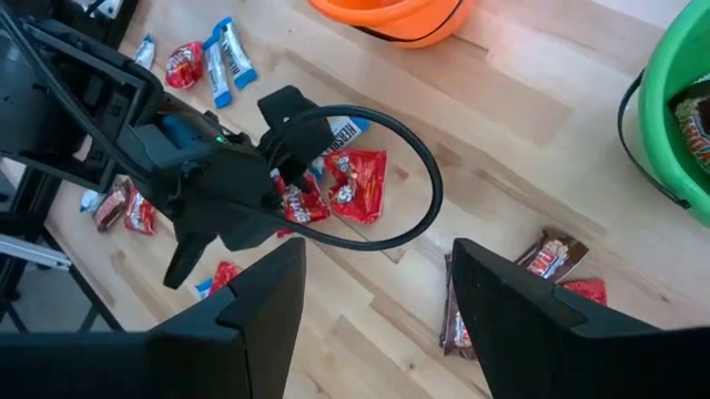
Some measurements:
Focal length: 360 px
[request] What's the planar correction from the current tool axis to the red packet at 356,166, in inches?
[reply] left by 0.3 inches / down by 2.0 inches
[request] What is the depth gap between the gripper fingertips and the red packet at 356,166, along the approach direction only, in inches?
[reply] 11.1 inches
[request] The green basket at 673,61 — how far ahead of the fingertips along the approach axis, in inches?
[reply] 4.8 inches
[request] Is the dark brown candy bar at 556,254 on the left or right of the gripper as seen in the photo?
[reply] right
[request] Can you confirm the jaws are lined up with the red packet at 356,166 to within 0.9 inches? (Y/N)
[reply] N
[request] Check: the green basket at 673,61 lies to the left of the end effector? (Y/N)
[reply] N
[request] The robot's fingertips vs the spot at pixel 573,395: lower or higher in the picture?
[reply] higher
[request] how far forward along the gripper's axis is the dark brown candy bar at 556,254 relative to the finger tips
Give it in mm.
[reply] 174 millimeters
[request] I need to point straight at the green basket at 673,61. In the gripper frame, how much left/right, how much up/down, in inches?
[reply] right by 6.7 inches / up by 2.2 inches
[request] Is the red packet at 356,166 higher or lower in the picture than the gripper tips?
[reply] higher
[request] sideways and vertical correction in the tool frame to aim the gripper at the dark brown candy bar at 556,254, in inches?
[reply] right by 6.4 inches / down by 3.8 inches
